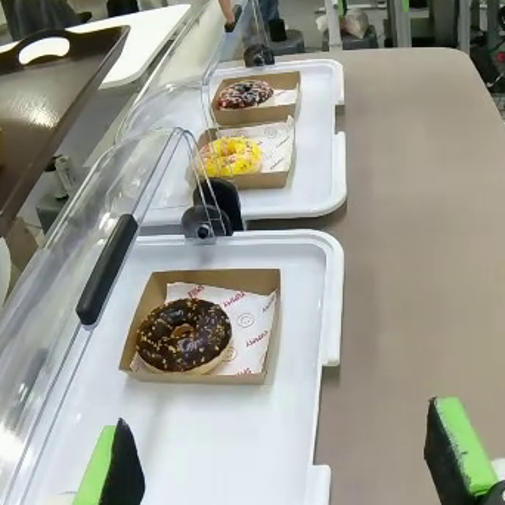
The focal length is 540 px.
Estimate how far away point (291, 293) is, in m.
0.551
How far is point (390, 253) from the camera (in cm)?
58.2
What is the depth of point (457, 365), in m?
0.462
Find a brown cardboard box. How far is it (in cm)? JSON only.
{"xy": [250, 281], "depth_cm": 55.8}
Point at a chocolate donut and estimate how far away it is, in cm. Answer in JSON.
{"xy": [183, 337], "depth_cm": 50.6}
